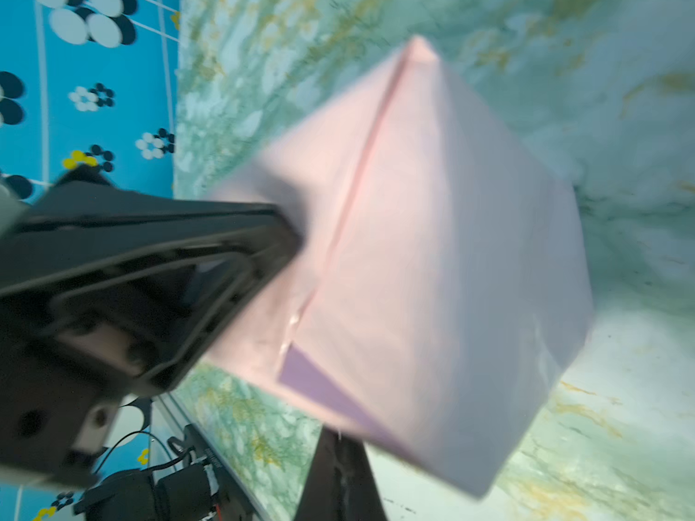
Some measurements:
Q1. So how far away from us is the point at (364, 139) in this picture (metres)? Digits only.
A1. 0.070

Q2. So how far away from us is the point at (555, 67) in this picture (metres)? Digits only.
A2. 0.158

Q3. So how far away from us is the point at (130, 133) in this picture (metres)? Digits only.
A3. 0.564

Q4. So how far away from us is the point at (506, 58) in this picture (metres)? Digits only.
A4. 0.173

Q5. So how far away from us is the point at (362, 26) in this picture (metres)? Digits only.
A5. 0.244

